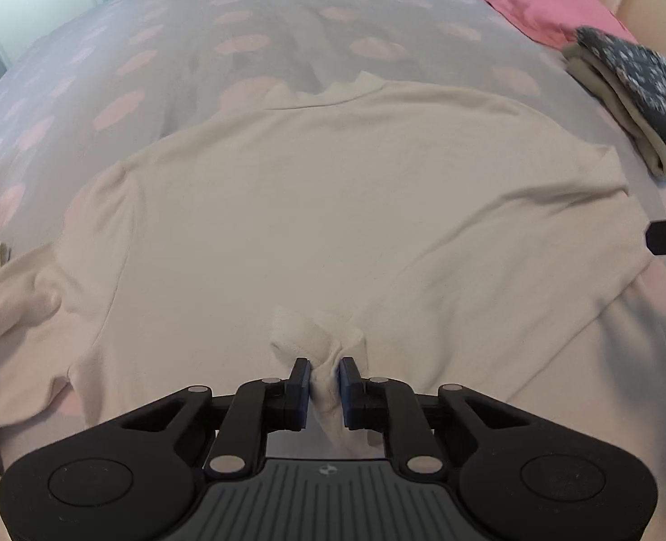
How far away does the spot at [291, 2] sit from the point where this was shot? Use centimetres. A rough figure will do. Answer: 46 centimetres
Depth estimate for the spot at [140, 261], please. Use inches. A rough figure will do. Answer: 8 inches
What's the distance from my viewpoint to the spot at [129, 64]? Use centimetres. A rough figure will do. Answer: 37 centimetres
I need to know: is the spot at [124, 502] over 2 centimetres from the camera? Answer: Yes
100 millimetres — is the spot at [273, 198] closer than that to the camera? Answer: No
